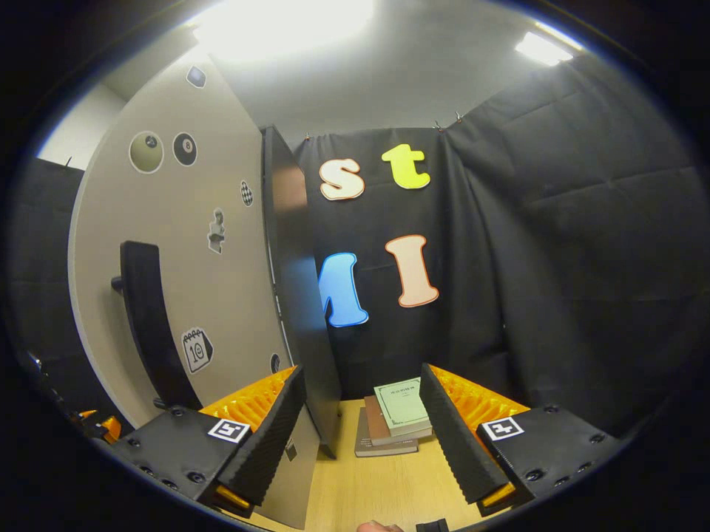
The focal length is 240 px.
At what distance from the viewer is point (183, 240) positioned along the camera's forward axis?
0.18 m

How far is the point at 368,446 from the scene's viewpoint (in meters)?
0.43

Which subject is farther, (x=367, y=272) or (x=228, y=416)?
(x=367, y=272)

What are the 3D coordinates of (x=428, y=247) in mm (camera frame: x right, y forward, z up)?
(289, 887, 82)

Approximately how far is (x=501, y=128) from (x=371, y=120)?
2.193 ft

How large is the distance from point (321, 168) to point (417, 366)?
103.6cm

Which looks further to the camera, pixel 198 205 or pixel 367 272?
pixel 367 272

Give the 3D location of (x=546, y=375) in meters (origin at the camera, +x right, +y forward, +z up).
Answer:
(0.628, 0.498, -0.407)

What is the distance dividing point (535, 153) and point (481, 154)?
27.1cm

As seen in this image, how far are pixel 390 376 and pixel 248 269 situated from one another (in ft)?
2.53

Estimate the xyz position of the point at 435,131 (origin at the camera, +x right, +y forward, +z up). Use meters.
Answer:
(0.407, 0.978, 0.790)

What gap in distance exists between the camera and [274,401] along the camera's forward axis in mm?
95

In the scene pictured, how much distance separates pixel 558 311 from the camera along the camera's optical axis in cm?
50.2

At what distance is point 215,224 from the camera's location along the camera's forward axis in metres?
0.24

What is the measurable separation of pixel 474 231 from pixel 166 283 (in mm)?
946

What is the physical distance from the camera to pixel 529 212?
596 mm

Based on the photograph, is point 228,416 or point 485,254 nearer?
point 228,416

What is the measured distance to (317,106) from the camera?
3.333 feet

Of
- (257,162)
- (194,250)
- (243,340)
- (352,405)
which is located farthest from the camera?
(352,405)

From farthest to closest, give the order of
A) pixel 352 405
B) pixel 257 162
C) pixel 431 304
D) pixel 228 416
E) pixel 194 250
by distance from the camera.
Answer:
1. pixel 431 304
2. pixel 352 405
3. pixel 257 162
4. pixel 194 250
5. pixel 228 416

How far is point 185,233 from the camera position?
0.18 m

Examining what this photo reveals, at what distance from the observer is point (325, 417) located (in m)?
0.43

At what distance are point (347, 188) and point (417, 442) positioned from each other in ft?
3.40
